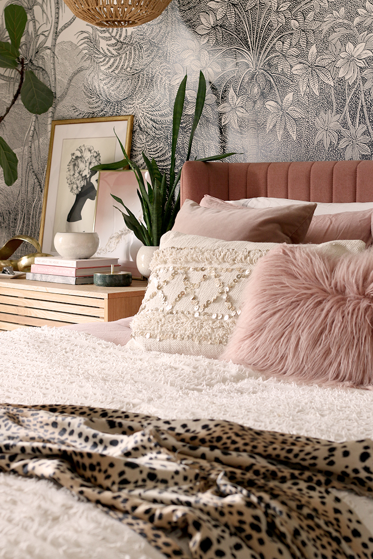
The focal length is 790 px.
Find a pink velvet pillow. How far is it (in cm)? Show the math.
Location: (246, 223)
Opposite edges: (175, 220), (309, 224)
Size in the image = √((309 - 175)² + (224 - 220)²) = 134 px
Physical size ≈ 35.5 cm
Distance from the camera = focal length · physical size / size in the image = 790 · 35.5 / 134 = 209.3 cm
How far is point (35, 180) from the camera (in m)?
3.274
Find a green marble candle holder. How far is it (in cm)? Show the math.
Location: (113, 279)
Opposite edges: (93, 279), (131, 279)
Size in the image = 131 - 93 = 38 px
Physical size ≈ 12.9 cm
Distance from the camera = focal length · physical size / size in the image = 790 · 12.9 / 38 = 268.2 cm
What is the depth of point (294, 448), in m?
1.428
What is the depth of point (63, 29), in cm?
311.4
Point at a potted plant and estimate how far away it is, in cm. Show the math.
Location: (160, 184)
Opposite edges: (139, 268), (201, 71)
Size in the image = √((201 - 139)² + (268 - 71)²) = 207 px
Physical size ≈ 71.4 cm
Distance from the camera = focal length · physical size / size in the image = 790 · 71.4 / 207 = 272.5 cm
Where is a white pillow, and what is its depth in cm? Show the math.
Location: (200, 291)
Opposite edges: (128, 343), (361, 241)
Size in the image = √((361 - 128)² + (343 - 241)²) = 254 px
Physical size ≈ 62.5 cm
Distance from the camera = focal length · physical size / size in the image = 790 · 62.5 / 254 = 194.4 cm
